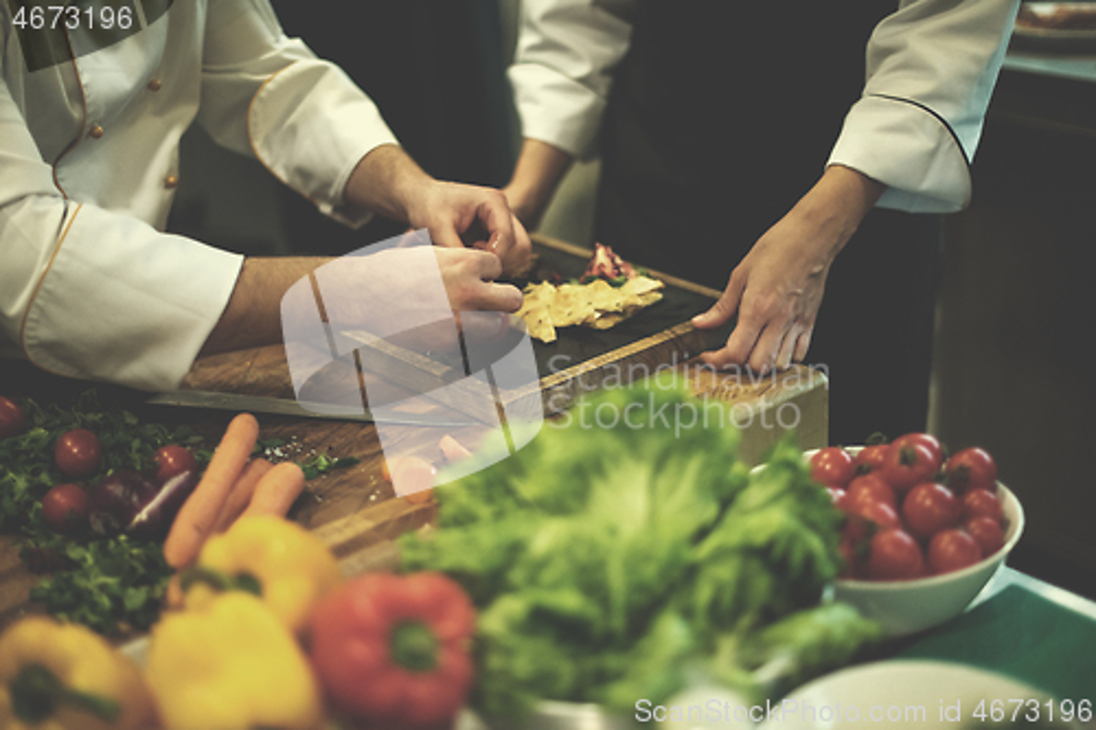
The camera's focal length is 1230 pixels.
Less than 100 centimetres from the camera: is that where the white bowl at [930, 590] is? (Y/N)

Y.

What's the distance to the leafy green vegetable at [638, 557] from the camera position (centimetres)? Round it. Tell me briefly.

Around 62 centimetres.

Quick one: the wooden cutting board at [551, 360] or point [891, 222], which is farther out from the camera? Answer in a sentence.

Point [891, 222] is deeper.

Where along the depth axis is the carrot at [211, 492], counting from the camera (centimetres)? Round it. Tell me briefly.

Approximately 87 centimetres.

